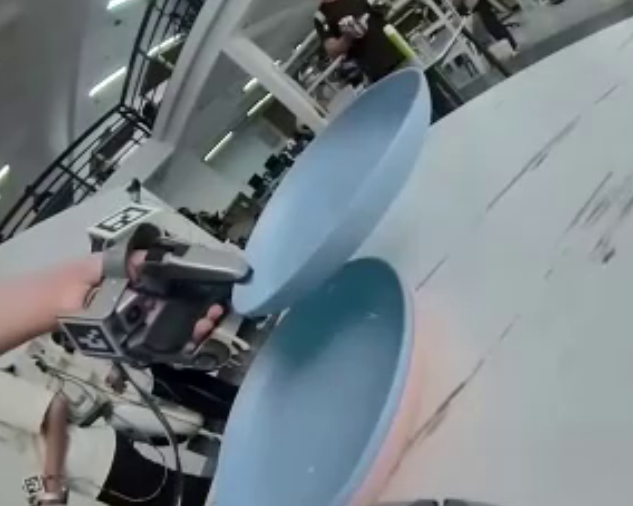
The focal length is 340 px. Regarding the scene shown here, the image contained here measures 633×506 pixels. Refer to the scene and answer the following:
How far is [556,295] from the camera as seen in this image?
0.157 m

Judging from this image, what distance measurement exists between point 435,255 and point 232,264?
0.194 m

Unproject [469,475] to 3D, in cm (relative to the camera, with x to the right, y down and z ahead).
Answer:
(7.0, 11.1, 13.2)

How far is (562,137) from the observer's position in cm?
25.0

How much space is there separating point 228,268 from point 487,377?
26.1 centimetres

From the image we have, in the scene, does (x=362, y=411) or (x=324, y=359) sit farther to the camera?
(x=324, y=359)

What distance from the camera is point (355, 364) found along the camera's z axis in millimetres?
276

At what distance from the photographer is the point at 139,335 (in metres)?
0.340

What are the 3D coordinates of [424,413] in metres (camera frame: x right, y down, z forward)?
(0.063, 0.099, 0.186)

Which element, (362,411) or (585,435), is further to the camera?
(362,411)

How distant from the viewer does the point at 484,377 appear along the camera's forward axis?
16.4cm

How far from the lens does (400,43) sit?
6.203 ft

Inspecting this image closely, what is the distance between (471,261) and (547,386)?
0.131 metres

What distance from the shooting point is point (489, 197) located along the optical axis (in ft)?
0.928

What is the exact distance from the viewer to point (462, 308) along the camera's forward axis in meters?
0.218

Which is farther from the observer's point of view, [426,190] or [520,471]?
[426,190]

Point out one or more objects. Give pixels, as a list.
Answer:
- raised plate [335,183]

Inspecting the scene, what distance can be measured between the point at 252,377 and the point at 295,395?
0.216ft
